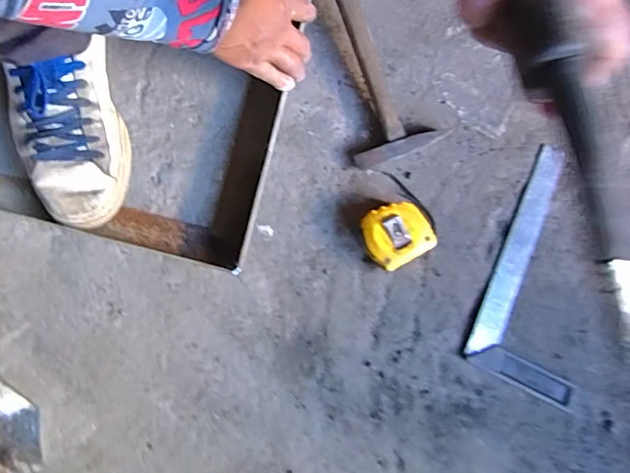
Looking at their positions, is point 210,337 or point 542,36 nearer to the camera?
point 542,36

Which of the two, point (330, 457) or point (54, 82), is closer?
point (54, 82)

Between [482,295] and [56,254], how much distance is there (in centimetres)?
44.0

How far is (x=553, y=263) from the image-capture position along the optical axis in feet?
1.762

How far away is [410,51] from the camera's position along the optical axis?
0.538 m

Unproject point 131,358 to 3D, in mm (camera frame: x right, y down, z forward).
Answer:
(-185, 119, 495)

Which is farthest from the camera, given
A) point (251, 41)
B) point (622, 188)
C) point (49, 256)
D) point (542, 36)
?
point (622, 188)

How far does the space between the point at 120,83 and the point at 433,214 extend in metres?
0.369

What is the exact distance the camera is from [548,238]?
0.542 meters

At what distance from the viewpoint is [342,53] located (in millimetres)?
533

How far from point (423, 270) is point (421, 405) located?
131 mm

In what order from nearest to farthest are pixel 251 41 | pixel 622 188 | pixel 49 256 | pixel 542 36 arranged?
pixel 542 36
pixel 251 41
pixel 49 256
pixel 622 188

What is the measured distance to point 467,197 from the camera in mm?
535

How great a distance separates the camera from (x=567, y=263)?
0.539 meters

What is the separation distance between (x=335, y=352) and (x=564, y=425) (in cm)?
23.5

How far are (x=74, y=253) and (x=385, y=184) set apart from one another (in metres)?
0.334

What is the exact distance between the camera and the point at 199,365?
1.641 feet

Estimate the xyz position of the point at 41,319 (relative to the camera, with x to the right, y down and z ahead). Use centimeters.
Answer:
(-27.8, 8.2, 48.9)

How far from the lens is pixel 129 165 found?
49.3 cm

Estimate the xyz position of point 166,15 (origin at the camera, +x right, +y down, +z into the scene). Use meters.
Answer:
(-0.097, -0.144, 0.293)

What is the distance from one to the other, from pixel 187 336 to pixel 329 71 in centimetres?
32.2

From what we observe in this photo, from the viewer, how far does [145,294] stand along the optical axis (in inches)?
19.67

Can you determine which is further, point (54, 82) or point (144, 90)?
point (144, 90)
